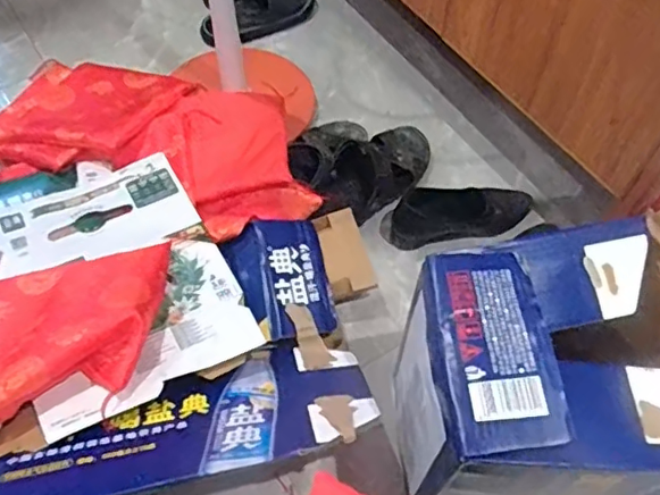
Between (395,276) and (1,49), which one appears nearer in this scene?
(395,276)

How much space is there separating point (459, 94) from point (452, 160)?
5.58 inches

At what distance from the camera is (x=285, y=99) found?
1.050 metres

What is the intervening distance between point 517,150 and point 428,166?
0.554ft

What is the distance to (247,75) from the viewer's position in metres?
1.050

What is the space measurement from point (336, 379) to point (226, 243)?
0.873ft

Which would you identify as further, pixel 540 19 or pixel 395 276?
pixel 395 276

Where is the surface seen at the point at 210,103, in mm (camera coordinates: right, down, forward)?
(-190, -229, 1024)

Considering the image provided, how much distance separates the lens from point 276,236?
2.920 ft

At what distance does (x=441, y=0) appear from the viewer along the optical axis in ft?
3.156

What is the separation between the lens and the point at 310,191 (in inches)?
36.93

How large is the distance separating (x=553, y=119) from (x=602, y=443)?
501 millimetres

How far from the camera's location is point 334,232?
924mm

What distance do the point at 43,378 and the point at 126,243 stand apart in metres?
0.218

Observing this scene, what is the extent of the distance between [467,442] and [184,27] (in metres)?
0.965

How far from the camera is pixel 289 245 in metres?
0.888

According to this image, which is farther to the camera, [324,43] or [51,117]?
[324,43]

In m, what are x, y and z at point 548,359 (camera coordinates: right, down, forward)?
(0.186, 0.096, 0.539)

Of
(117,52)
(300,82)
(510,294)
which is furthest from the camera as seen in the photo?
(117,52)

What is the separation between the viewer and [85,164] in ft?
3.074

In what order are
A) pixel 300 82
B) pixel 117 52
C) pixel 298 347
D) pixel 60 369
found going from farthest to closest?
pixel 117 52 > pixel 300 82 > pixel 298 347 > pixel 60 369

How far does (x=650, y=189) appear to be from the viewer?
0.842 m

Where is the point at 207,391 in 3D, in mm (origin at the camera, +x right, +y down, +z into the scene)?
(-139, 164, 732)
